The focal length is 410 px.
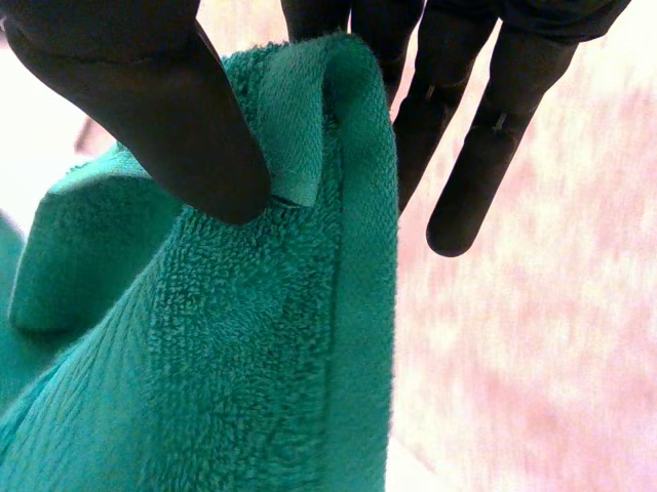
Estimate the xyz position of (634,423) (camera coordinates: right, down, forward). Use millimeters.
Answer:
(378, 221, 489)

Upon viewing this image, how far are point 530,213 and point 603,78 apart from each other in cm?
18.1

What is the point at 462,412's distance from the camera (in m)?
0.577

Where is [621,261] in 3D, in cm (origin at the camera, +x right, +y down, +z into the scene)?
(36.4, 2.4, 49.1)

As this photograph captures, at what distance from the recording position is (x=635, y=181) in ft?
1.572

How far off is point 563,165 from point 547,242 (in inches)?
3.95

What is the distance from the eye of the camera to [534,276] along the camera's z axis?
1.755 ft

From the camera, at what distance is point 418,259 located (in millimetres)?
598

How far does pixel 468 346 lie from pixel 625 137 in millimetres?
329

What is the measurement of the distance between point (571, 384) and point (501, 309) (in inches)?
4.94

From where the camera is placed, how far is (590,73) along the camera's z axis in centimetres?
49.4

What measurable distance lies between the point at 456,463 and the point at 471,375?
0.131m

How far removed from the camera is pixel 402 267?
0.605 metres

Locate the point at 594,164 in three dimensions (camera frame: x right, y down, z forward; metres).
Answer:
(0.336, -0.097, 0.498)

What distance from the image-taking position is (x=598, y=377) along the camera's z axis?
50.5cm

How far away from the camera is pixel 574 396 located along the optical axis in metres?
0.516

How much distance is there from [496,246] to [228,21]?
2.121 feet

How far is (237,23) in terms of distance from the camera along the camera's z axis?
76.7 centimetres
